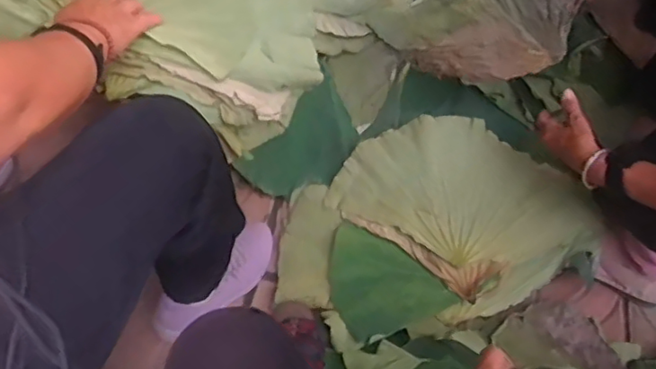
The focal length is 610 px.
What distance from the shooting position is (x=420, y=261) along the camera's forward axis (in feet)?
3.141

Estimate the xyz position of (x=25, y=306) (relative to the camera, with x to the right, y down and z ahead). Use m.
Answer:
(-0.199, 0.080, 0.403)

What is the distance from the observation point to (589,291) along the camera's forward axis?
992mm

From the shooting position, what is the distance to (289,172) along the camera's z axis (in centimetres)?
105.2

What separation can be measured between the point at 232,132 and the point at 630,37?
2.616 feet

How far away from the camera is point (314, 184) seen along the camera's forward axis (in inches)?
40.72

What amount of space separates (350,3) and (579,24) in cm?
45.4

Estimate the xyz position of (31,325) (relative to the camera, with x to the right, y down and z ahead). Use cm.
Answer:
(-19.7, 9.4, 40.6)

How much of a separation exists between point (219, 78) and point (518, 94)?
633 millimetres

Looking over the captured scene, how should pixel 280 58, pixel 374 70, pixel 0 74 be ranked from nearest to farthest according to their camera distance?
pixel 0 74
pixel 280 58
pixel 374 70

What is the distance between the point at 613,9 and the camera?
116.1cm

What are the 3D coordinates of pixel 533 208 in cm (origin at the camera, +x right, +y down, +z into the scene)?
(34.6, 4.1, 103.0)

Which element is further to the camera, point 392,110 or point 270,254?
point 392,110

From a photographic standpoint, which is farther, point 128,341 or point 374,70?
point 374,70

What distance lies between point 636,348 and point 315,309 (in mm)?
499

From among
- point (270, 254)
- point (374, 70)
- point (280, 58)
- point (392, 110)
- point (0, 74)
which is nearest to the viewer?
point (0, 74)

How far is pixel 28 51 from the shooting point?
1.598ft

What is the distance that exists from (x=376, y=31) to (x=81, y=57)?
2.452 ft

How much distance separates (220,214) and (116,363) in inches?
13.60

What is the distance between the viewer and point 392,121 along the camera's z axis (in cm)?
111.0

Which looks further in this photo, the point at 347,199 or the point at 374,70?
the point at 374,70

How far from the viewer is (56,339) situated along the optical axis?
41.5cm

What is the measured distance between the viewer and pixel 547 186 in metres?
1.050
